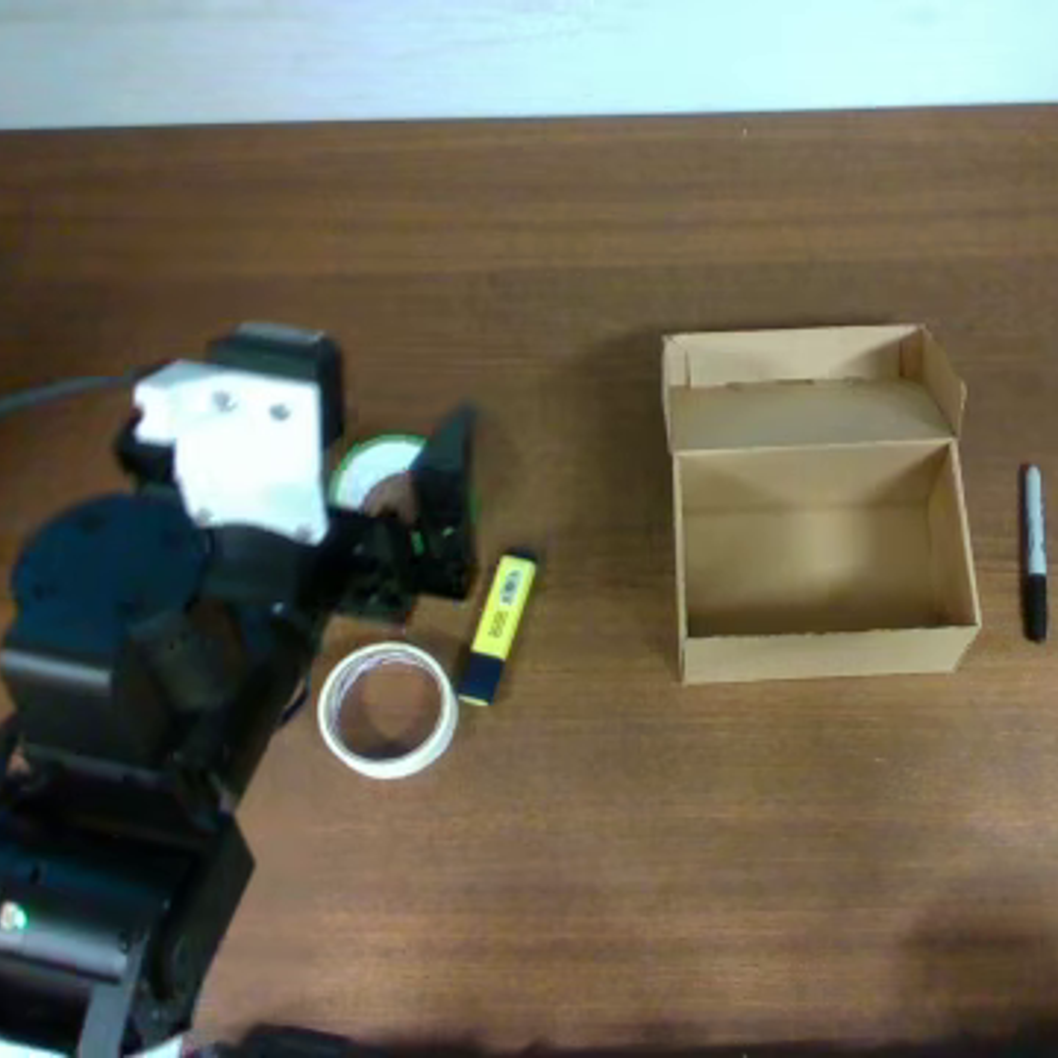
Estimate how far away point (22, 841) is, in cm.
43.0
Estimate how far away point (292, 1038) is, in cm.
71.0
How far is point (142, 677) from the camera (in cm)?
41.2
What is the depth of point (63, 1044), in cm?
40.7
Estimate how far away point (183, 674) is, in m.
0.427
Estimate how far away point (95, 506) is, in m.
0.429
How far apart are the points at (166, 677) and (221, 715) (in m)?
0.051
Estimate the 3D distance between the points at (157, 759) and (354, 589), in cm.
13.3
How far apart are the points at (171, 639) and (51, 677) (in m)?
0.036
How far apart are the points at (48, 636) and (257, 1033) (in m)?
0.395
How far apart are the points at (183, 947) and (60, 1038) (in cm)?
4.2
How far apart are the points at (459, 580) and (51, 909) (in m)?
0.202
